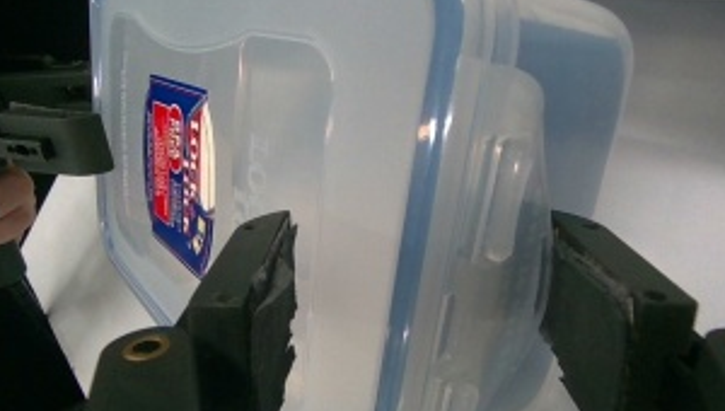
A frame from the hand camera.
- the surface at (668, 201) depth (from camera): 14 cm
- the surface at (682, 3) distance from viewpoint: 16 cm
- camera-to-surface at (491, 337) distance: 9 cm
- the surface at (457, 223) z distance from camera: 7 cm
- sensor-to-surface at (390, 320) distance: 8 cm
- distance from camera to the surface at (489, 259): 8 cm
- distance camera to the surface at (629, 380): 7 cm
